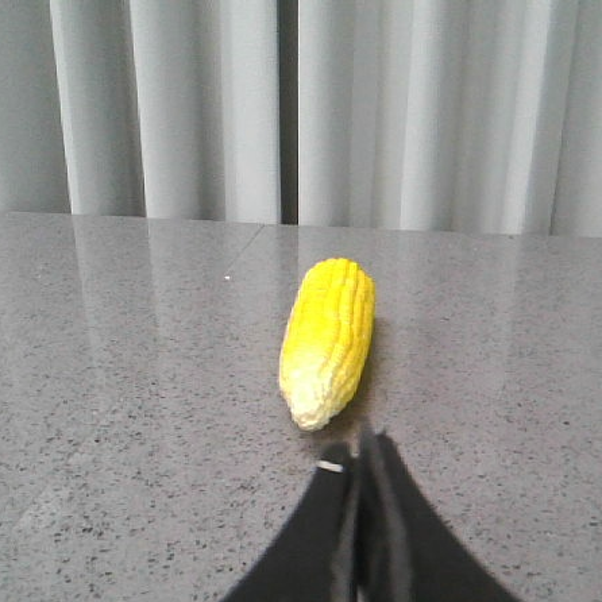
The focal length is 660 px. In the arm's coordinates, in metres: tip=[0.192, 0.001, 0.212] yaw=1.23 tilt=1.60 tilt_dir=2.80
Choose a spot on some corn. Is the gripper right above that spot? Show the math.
Corn: pixel (325, 342)
Where the gripper would land: below the image
Error right in the image ≈ -0.019 m
Error up in the image ≈ 0.211 m
Image right, in the arm's axes = (cos(yaw), sin(yaw)) = (cos(1.23), sin(1.23)) = (0.334, 0.942)
Image up, in the arm's axes = (-sin(yaw), cos(yaw)) = (-0.942, 0.334)
Move = error right × image right + error up × image up = -0.019 × (0.334, 0.942) + 0.211 × (-0.942, 0.334) = (-0.205, 0.053) m
New position = tip + move = (0.192, 0.001) + (-0.205, 0.053) = (-0.013, 0.054) m
Distance to move = √((-0.205)² + 0.053²) = 0.212 m
Lined up (within 0.02 m)? 0.212 ≥ 0.02, so no
